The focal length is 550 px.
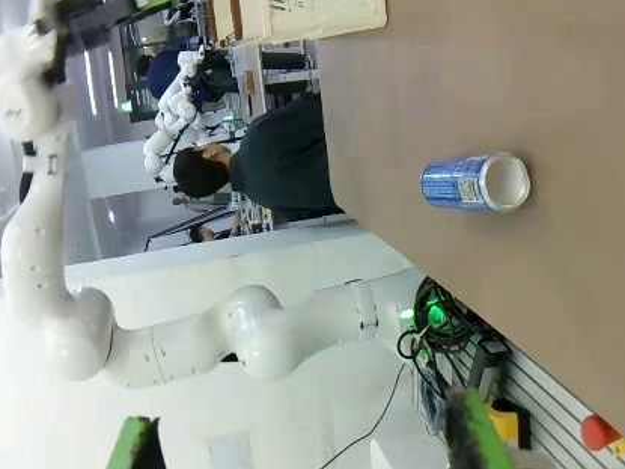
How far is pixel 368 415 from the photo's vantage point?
2287 millimetres

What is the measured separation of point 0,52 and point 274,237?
1.408m

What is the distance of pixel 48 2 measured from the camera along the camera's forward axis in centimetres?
66.1

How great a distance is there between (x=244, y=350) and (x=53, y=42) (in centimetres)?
59.0

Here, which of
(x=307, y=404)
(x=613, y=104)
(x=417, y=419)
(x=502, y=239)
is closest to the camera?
(x=613, y=104)

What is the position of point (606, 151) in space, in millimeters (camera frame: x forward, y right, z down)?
(354, 214, -63)

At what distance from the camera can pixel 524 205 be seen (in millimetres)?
475

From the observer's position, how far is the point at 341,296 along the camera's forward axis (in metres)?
0.991

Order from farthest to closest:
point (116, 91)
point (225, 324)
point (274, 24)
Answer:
point (116, 91), point (225, 324), point (274, 24)

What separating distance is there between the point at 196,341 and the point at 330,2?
2.001 feet

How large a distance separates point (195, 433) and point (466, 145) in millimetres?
1886

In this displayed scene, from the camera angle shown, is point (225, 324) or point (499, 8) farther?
point (225, 324)

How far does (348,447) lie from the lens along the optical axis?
82.32 inches

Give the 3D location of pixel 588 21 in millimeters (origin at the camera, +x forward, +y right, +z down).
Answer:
(342, 200, -157)

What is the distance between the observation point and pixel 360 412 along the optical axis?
226.4cm

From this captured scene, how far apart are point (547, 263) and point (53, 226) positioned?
2.381 ft

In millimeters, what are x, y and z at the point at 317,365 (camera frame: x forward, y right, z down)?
(2143, 18, 526)

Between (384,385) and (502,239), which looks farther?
(384,385)

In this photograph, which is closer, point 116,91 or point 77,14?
point 77,14

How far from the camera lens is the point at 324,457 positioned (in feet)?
7.524

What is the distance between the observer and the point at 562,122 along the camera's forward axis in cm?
39.8

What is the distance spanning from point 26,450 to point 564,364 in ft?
7.199

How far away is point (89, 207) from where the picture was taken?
5.834 m
